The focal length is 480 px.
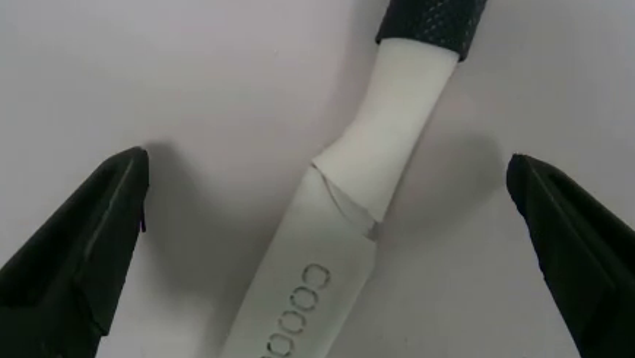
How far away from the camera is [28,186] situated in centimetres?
12.7

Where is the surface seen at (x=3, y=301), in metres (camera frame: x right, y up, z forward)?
(-0.051, -0.020, 0.075)

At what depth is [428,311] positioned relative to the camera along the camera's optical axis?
0.463ft

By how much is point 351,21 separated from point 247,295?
84 millimetres

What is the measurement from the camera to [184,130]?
0.433ft

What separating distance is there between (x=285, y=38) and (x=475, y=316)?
0.10 meters

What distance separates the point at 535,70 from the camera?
0.14m

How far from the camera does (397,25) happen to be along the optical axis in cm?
12.7

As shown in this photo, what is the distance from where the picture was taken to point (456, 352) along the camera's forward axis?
0.14 m

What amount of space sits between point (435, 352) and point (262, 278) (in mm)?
56

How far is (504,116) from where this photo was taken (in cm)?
14.3

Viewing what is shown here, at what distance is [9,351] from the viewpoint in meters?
0.07

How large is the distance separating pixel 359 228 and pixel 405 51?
5.0cm

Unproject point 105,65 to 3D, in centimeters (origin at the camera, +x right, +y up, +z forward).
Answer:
(-5.9, 3.2, 12.9)

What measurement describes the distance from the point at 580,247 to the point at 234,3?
0.10 meters

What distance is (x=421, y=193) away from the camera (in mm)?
140

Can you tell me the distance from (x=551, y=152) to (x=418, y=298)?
59 millimetres

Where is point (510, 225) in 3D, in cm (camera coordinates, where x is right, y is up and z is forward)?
(5.7, -1.4, 14.3)
